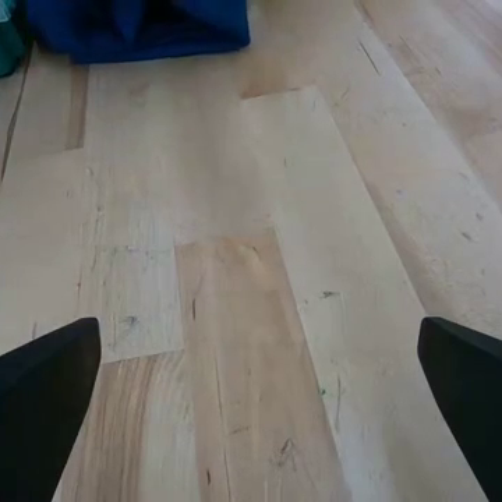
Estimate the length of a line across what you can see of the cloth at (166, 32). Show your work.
Real size ≈ 13.6 cm
Endpoints: (35, 32), (247, 32)
Apparent size = 247 - 35 = 212 px
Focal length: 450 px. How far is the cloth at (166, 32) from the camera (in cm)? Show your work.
Distance from the camera = focal length × real size / apparent size = 450 × 13.6 / 212 = 28.9 cm
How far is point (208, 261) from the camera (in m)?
0.19
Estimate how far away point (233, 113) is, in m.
0.24
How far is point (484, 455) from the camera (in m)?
0.09
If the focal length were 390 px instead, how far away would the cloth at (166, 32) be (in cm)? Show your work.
Distance from the camera = focal length × real size / apparent size = 390 × 13.6 / 212 = 25.0 cm
